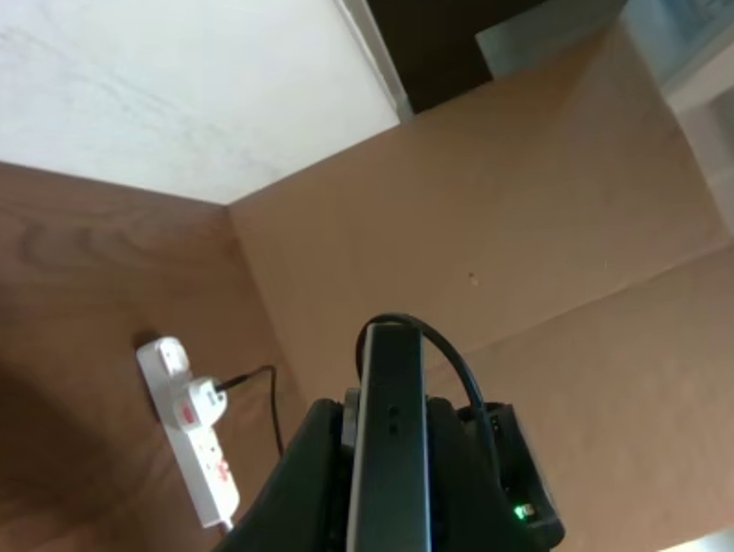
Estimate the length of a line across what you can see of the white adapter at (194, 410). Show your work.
Actual span ≈ 20.4 cm
Endpoints: (165, 338), (234, 510)
Span in pixels = √((234 − 165)² + (510 − 338)²) = 185 px
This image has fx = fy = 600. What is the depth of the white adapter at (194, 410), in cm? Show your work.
Depth = focal length × actual span ÷ span in pixels = 600 × 20.4 ÷ 185 = 66.2 cm
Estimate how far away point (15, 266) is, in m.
0.539
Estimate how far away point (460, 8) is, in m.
1.027
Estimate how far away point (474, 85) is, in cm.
107.2
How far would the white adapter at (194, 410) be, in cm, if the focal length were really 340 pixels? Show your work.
Depth = focal length × actual span ÷ span in pixels = 340 × 20.4 ÷ 185 = 37.5 cm
